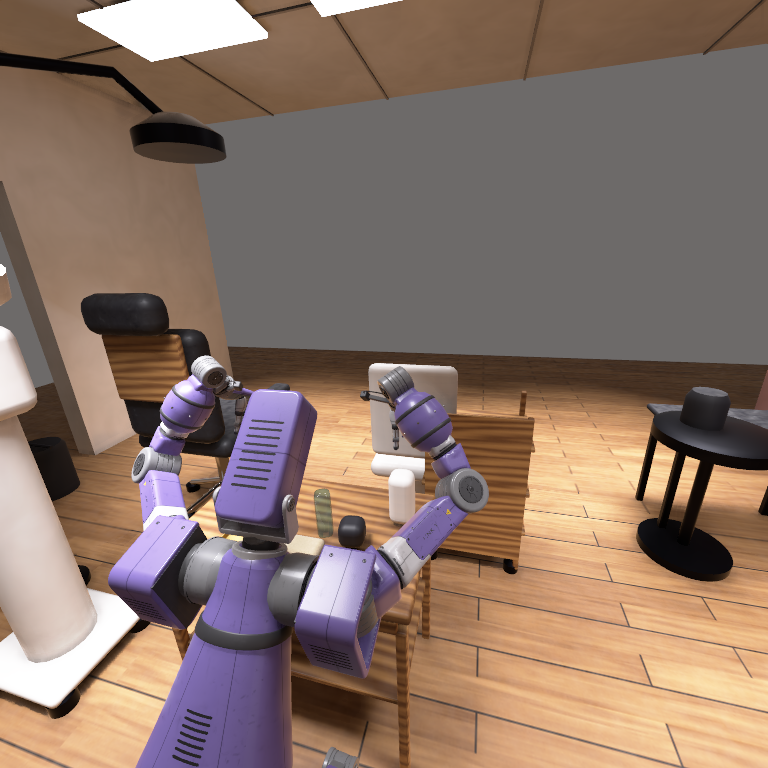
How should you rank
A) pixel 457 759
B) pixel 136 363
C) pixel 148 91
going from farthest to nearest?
1. pixel 148 91
2. pixel 136 363
3. pixel 457 759

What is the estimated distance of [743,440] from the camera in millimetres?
1766

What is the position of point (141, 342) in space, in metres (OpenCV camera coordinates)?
(-1.309, -0.224, 1.978)

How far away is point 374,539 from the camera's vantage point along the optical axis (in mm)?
1262

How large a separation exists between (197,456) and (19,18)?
3.22m

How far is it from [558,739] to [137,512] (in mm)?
2780

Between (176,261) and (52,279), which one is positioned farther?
(176,261)

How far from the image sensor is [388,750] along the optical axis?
1.34 meters

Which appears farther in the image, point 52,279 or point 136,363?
point 52,279

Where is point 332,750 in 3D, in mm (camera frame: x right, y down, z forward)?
(-135, 960, 959)

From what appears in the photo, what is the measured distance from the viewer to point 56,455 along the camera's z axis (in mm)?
2787

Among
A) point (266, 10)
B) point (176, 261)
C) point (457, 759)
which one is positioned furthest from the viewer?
point (176, 261)

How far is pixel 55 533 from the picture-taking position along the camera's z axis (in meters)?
1.53

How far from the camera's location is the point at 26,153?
2.82m

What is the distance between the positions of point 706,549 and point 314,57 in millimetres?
4329

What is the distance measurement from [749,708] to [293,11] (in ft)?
13.94

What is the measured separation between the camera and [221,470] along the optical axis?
2.68m

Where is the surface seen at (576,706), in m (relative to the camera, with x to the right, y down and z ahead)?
(0.759, 1.271, 1.444)

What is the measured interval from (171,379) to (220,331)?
328.0 centimetres

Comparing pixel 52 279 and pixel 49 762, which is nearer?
pixel 49 762

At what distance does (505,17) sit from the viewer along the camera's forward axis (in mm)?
2475

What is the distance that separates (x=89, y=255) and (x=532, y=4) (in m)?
3.95

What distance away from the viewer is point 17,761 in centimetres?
134.1
